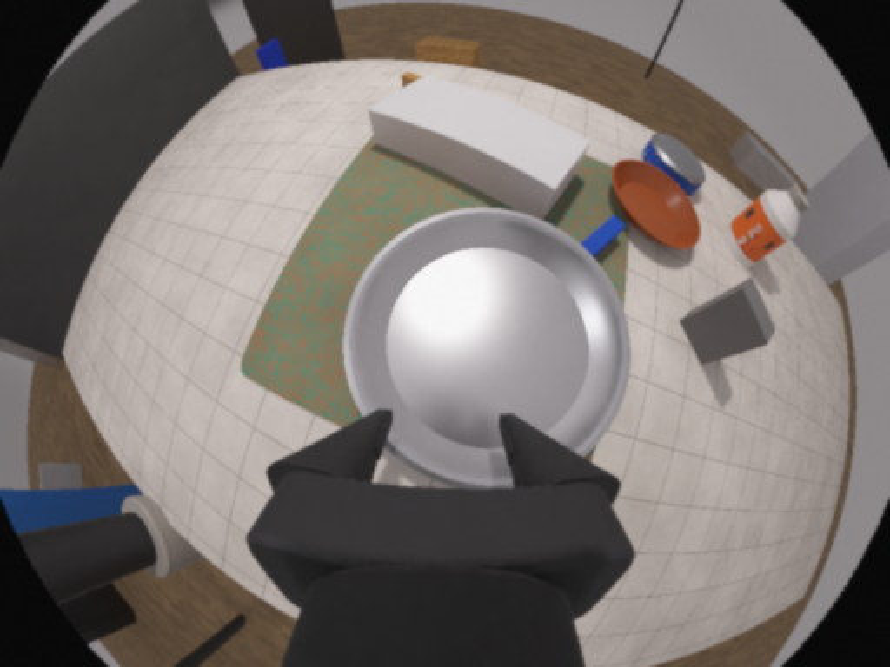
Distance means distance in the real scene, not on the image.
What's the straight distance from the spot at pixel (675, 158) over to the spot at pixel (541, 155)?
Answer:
199 millimetres
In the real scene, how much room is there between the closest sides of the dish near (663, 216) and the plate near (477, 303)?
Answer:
74 millimetres
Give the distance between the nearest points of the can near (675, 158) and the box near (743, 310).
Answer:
153 millimetres
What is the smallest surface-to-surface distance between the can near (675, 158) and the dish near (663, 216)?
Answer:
10 millimetres
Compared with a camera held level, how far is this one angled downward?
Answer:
75 degrees
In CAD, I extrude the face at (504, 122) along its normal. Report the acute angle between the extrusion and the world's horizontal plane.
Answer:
90 degrees
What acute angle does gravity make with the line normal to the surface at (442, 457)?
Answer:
42 degrees
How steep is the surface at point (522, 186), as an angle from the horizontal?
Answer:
90 degrees
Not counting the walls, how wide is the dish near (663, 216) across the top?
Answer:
107 millimetres
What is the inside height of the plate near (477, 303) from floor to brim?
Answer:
20 millimetres
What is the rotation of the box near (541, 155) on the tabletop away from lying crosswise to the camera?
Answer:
36 degrees
